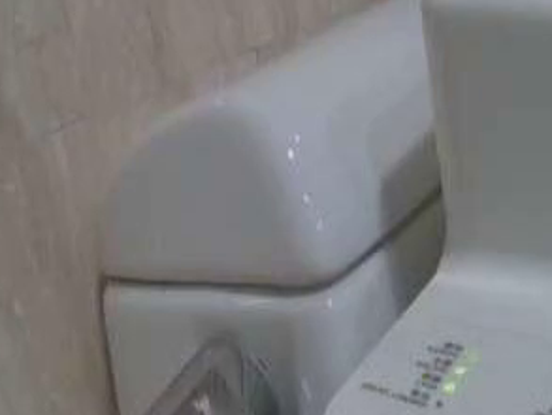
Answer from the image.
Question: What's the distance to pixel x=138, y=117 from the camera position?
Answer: Pixel x=138, y=117 sits 13.8 in from the camera.

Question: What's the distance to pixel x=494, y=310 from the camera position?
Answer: Pixel x=494, y=310 sits 8.8 in from the camera.

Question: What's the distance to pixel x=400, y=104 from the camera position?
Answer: Pixel x=400, y=104 sits 12.0 in from the camera.

